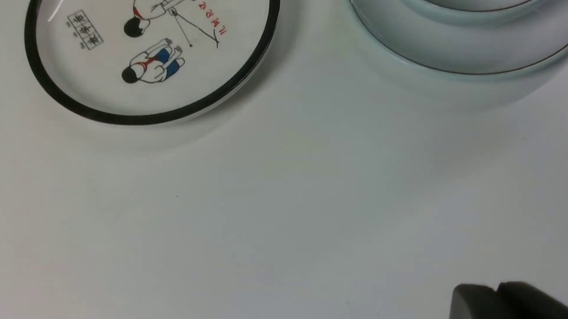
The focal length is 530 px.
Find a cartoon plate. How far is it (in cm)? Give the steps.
Pixel: (149, 40)
Edge pixels: (26, 48), (267, 48)
Apparent size = 267 - 26 = 241 px
Physical size ~ 17.5 cm
Distance from the camera = focal length * physical size / apparent size = 530 * 17.5 / 241 = 38.5 cm
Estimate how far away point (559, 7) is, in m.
0.364
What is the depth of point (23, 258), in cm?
35.4
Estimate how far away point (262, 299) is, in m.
0.329
